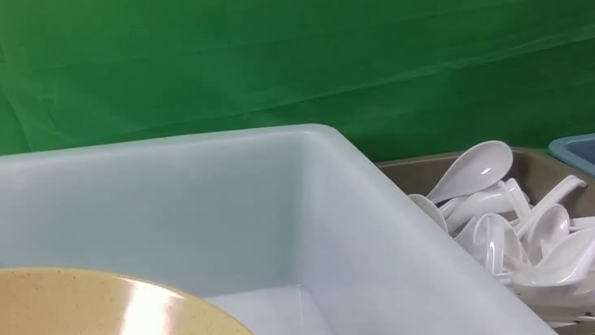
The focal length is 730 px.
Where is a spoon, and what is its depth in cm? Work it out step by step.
Location: (481, 166)
Edge pixels: (458, 156), (480, 190)
Span in pixels = sqrt((480 - 458)**2 + (190 - 156)**2) = 40 px
Physical span ~ 3.8 cm
Depth = focal length * physical span / span in pixels = 730 * 3.8 / 40 = 69.3 cm
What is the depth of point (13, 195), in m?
0.60
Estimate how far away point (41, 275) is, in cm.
37.7
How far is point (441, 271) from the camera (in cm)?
40.6
